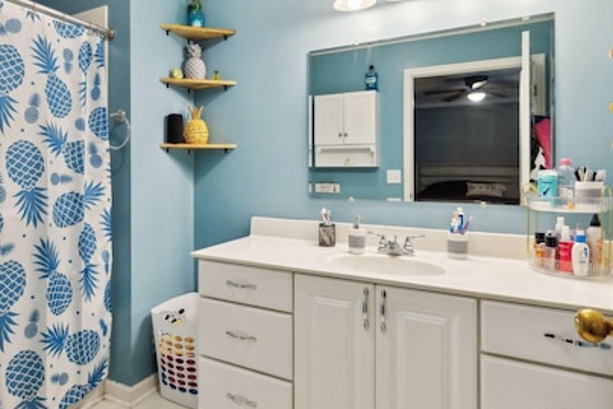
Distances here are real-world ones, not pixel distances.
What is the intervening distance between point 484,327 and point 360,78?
124 centimetres

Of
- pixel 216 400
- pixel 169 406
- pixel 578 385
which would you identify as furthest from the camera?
pixel 169 406

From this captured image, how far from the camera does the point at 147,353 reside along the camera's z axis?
7.05 feet

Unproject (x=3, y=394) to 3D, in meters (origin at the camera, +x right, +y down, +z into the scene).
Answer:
(-1.25, 0.79, 1.54)

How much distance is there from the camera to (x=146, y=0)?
1.98 meters

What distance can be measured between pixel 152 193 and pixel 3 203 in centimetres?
73

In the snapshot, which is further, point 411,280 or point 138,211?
point 138,211

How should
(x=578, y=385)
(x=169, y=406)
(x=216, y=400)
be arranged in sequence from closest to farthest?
(x=578, y=385)
(x=216, y=400)
(x=169, y=406)

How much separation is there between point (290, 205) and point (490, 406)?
1.21 meters

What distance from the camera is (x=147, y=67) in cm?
201

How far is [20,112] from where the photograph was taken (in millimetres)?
1546

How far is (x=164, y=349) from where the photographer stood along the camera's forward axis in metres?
2.06

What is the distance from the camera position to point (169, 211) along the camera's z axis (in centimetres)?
222

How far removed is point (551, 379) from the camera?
128 centimetres

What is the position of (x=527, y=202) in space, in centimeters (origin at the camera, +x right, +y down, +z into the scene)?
(84, -2, 175)

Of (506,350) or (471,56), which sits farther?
(471,56)

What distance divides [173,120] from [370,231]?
1.19 m

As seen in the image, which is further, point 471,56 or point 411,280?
point 471,56

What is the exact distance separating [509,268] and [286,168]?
1089mm

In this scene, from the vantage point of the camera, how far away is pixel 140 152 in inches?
78.9

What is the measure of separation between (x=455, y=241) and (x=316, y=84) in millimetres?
995

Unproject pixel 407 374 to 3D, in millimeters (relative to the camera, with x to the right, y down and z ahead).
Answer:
(311, 551, 1431)

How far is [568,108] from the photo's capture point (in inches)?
68.2
